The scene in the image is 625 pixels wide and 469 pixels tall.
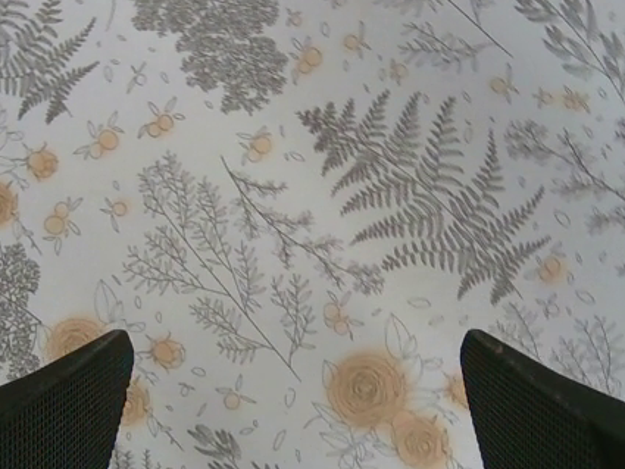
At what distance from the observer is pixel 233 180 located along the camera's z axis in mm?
341

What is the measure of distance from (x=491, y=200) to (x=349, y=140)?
0.088 meters

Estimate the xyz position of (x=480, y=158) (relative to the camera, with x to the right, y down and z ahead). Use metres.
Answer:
(0.095, -0.043, 0.331)

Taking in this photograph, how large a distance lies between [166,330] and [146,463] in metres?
0.079

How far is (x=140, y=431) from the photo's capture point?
0.329 meters

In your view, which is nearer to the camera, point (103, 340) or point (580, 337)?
point (103, 340)

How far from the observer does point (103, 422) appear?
12.4 cm

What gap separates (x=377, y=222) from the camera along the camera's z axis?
1.089 feet

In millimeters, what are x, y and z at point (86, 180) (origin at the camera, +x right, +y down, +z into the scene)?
(-137, -33, 348)

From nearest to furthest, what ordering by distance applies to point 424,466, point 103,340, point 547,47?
point 103,340
point 424,466
point 547,47

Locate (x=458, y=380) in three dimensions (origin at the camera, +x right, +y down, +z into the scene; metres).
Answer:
(0.081, 0.081, 0.318)

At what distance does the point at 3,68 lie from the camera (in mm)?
361

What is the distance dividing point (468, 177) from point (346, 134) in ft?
0.241

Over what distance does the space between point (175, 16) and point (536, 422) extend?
0.327 meters

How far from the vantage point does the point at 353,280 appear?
12.96 inches

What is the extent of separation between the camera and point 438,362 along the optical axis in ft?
1.051

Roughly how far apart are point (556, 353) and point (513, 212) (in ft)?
0.266

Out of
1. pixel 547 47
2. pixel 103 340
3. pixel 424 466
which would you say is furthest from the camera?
pixel 547 47

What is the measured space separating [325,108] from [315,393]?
16.5 centimetres

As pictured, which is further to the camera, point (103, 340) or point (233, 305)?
point (233, 305)

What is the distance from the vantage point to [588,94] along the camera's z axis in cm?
33.1

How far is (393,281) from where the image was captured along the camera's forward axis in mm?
327
